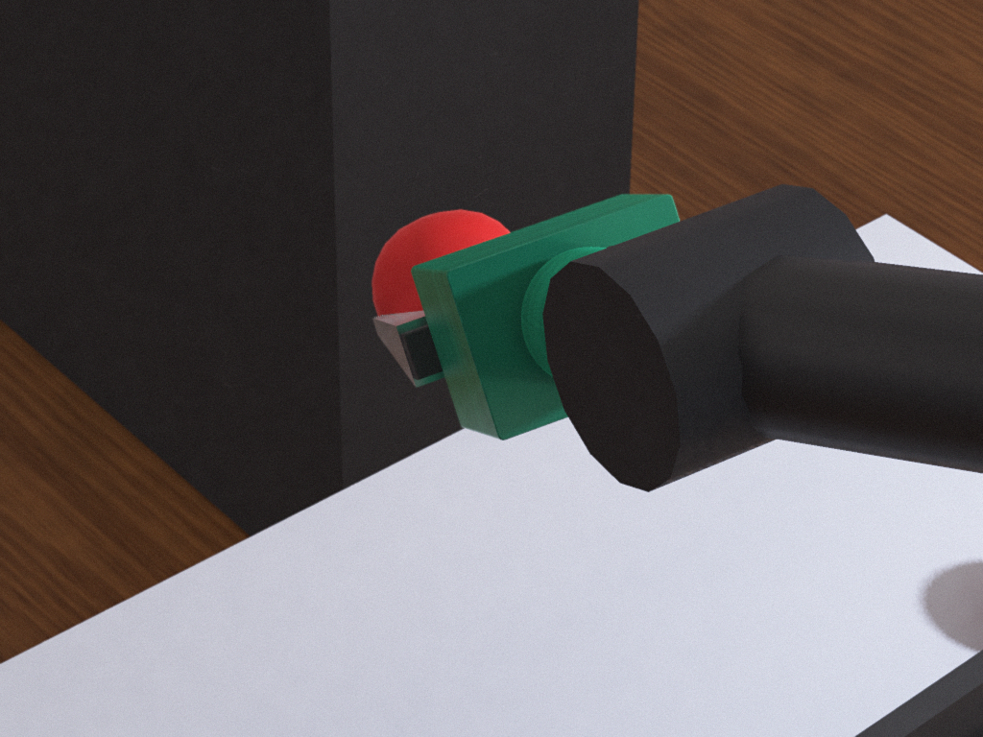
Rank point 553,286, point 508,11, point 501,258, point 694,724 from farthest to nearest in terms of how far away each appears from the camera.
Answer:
point 508,11, point 694,724, point 501,258, point 553,286

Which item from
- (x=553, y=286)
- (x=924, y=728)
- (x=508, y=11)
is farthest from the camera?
(x=508, y=11)

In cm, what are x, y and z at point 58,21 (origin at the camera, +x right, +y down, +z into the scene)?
(-36.1, -28.9, 240.8)

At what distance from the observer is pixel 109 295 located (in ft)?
8.32

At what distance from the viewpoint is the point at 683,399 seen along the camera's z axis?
0.76 metres

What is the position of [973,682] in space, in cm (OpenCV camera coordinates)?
(18.8, 12.3, 112.9)

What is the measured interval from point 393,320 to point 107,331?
62.35 inches

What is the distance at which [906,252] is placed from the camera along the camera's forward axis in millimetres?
1489

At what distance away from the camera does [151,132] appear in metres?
2.35

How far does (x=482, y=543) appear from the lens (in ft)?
4.28

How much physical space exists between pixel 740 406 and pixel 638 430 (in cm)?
2.9

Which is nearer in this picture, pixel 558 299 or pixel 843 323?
pixel 843 323

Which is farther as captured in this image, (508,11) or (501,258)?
(508,11)

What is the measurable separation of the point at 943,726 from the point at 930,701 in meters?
0.01

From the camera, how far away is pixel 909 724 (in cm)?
111.0

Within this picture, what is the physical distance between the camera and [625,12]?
2276 mm

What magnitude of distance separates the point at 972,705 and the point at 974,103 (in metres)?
2.02

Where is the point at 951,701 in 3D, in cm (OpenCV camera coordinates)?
(17.8, 12.9, 112.1)

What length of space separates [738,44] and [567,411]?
7.861ft

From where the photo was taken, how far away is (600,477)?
4.407 ft

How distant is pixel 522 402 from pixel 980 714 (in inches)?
12.30

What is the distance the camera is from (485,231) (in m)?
1.07

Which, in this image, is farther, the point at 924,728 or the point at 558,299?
the point at 924,728
